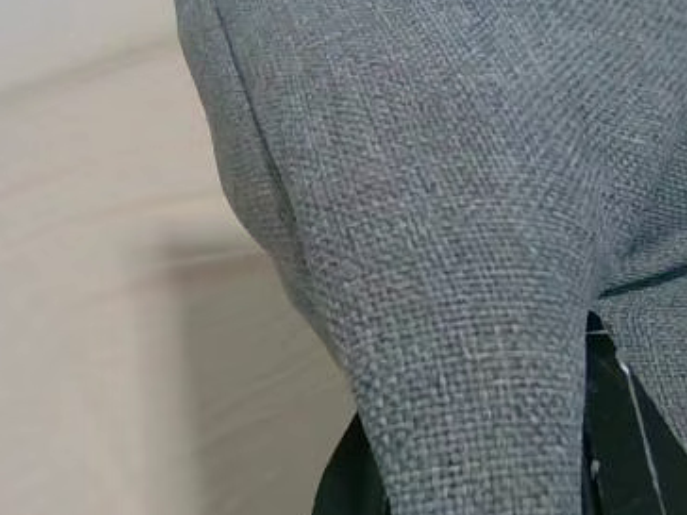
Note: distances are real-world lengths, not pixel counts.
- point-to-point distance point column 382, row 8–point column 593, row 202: 37 millimeters
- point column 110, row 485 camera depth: 523 millimeters
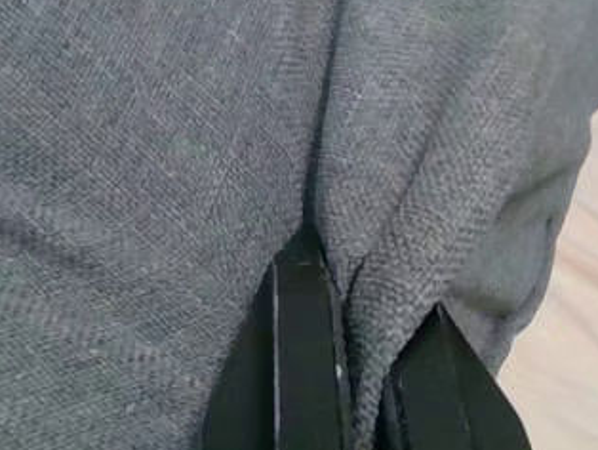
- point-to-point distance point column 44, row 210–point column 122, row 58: 22 millimeters
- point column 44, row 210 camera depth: 95 millimeters
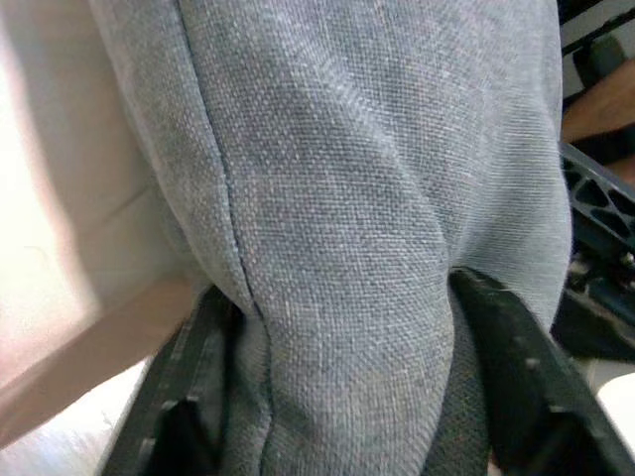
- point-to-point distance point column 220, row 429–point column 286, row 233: 36 millimeters
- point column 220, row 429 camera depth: 70 millimeters
